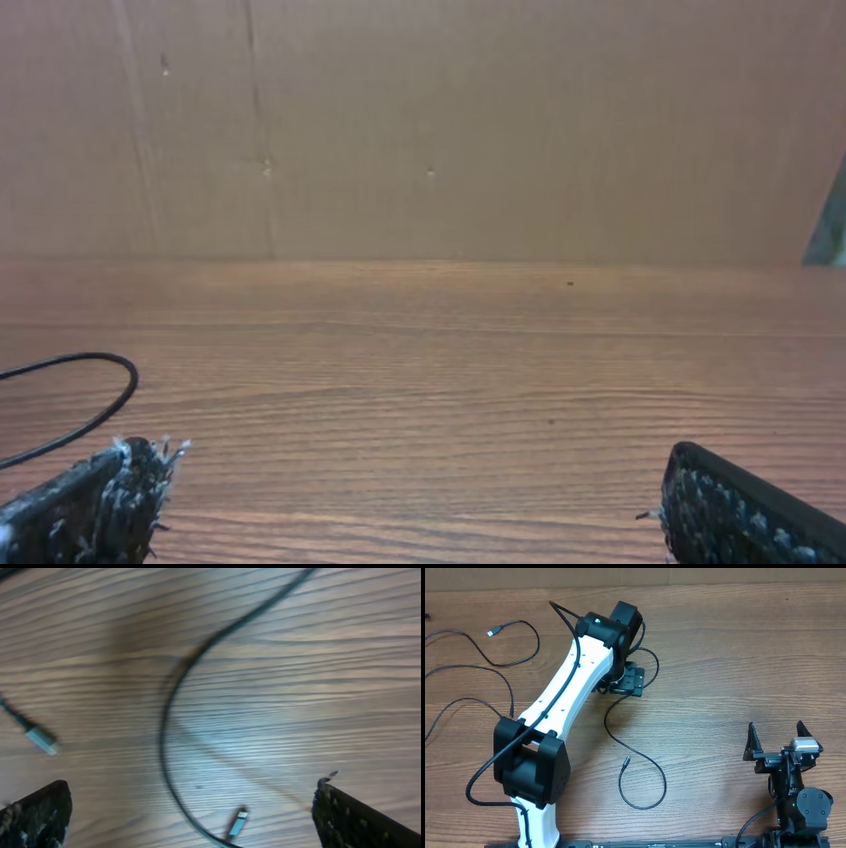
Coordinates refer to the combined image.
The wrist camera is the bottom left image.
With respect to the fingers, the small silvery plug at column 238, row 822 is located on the right.
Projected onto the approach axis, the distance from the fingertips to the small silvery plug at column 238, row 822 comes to 112 mm.
